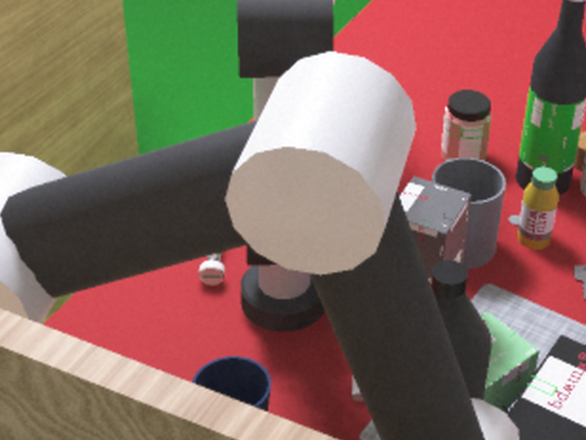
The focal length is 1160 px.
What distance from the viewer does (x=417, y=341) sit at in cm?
81.2

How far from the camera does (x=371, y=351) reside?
812 millimetres

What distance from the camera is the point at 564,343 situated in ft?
4.096

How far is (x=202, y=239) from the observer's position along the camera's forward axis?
771 millimetres

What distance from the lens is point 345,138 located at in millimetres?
710
